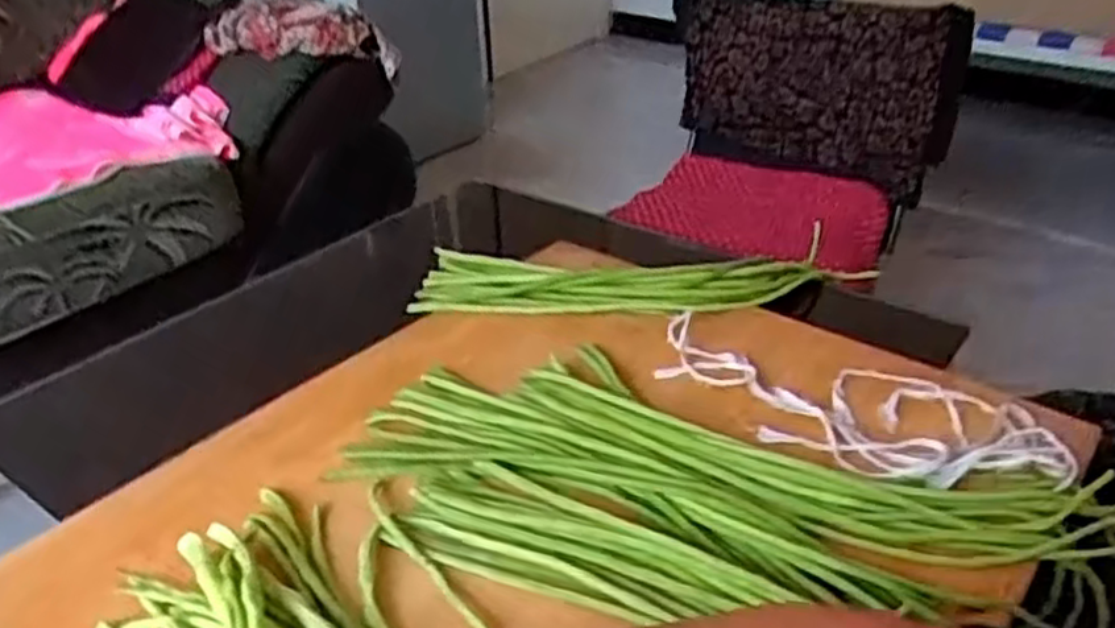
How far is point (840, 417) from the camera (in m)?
0.68
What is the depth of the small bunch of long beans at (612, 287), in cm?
86.0
